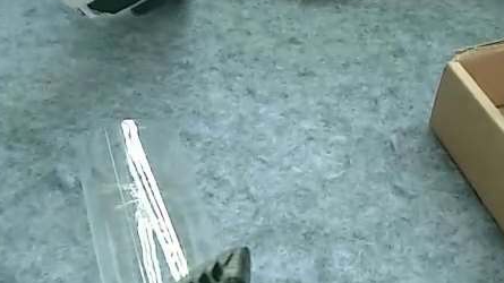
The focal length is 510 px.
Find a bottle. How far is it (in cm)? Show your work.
Location: (138, 220)
Edge pixels: (91, 229), (201, 205)
Size in pixels = sqrt((201 - 91)**2 + (229 - 205)**2) = 113 px
Physical size ~ 4.6 cm
Distance from the camera = focal length * physical size / size in pixels = 510 * 4.6 / 113 = 20.8 cm
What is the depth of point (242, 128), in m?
0.248
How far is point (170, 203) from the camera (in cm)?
22.0
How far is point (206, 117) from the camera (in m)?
0.252
